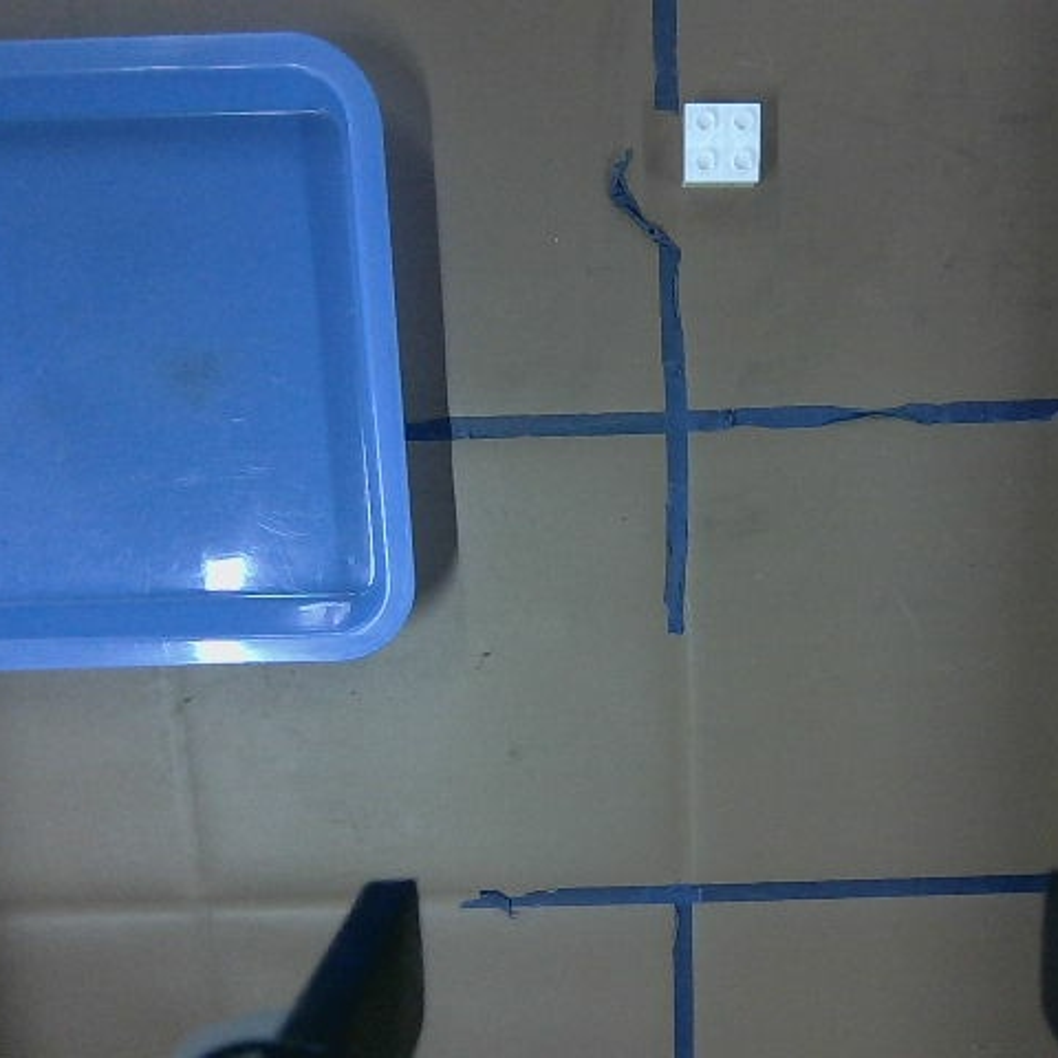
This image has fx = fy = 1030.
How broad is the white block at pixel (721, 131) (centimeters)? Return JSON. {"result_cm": 3.2}
